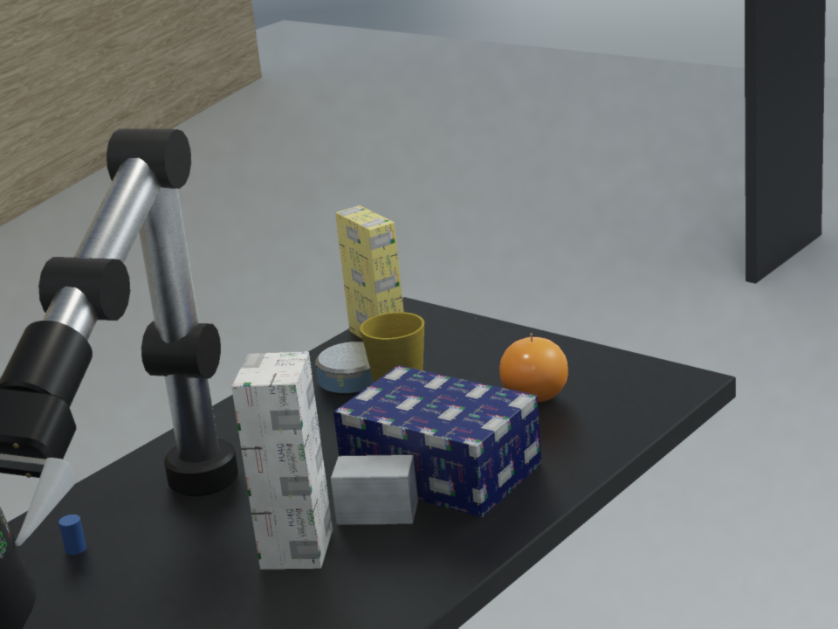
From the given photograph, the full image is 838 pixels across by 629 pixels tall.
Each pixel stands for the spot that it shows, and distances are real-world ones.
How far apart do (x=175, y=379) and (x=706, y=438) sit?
2144 mm

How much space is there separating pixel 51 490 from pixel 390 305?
2.399 feet

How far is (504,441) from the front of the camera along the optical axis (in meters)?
1.58

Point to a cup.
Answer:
(393,342)

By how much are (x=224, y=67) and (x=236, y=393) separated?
5358mm

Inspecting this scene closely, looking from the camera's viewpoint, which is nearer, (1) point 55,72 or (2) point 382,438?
(2) point 382,438

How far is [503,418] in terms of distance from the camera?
1.59 metres

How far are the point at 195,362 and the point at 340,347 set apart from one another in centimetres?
33.3

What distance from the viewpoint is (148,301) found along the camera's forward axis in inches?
181.66

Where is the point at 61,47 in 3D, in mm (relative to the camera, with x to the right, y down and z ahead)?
(-1311, -978, 5594)

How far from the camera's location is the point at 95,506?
166.7 centimetres

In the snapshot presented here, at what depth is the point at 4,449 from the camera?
4.311 ft

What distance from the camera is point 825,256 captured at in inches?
175.59

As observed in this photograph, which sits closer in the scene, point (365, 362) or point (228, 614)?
point (228, 614)

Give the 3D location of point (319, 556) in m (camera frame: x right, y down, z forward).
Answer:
(-0.099, 0.239, 1.507)

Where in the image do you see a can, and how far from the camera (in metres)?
[344, 369], 1.844 metres

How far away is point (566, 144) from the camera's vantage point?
5633mm

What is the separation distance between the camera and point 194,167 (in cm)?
579.3

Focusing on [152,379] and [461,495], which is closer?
[461,495]
